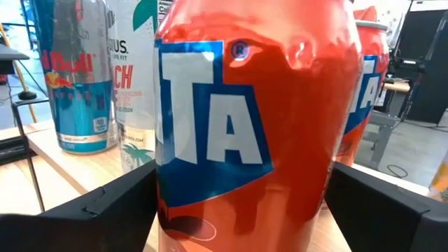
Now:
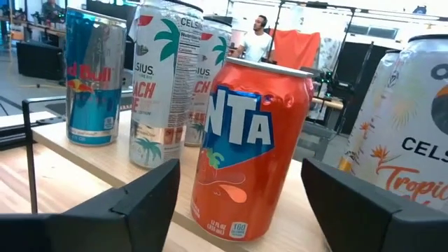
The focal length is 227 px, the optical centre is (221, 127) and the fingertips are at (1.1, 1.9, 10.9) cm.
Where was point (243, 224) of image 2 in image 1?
out of view
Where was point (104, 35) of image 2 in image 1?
[76, 11]
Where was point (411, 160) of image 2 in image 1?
out of view
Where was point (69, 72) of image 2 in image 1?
[43, 64]
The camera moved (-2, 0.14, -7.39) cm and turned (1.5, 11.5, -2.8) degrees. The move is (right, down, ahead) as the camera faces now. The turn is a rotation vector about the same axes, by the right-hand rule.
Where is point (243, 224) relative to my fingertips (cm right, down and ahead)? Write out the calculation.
In image 1: out of view, so can't triangulate
Depth ≈ 15.2 cm
Right of the camera = (x - centre x) * depth / focal length = (243 - 221) * 15.2 / 227 = 1.5 cm
Down from the camera = (y - centre y) * depth / focal length = (224 - 127) * 15.2 / 227 = 6.5 cm
From the fingertips = (right, down, depth) - fingertips = (1.5, 6.5, 15.2) - (1.1, 1.9, 10.9) = (0.4, 4.6, 4.3) cm
If I closed now, would that point be between the fingertips? no
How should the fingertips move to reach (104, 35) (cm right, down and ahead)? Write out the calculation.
In image 1: (76, 11)
Lens distortion: small
Corrected for the turn = (76, 11) rotated by (-1.5, -11.5, 2.8) degrees = (11, -9)
Disparity in x = 11 - 104 = -93 px
Pixels from centre = 11 - 221 = -210 px
Depth = (focal length * move right - pixels from centre * move ahead) / disparity = (227 * (-2) - (-210) * (-7.39)) / (-93) = (-454 - 1551.9) / (-93) = -2005.9 / (-93) = 21.6 cm
Right of the camera ≈ -11.3 cm
Down from the camera ≈ -8.9 cm
From the fingertips = (right, down, depth) - fingertips = (-11.3, -8.9, 21.6) - (1.1, 1.9, 10.9) = (-12.4, -10.8, 10.7) cm
If I closed now, would that point be between the fingertips? no
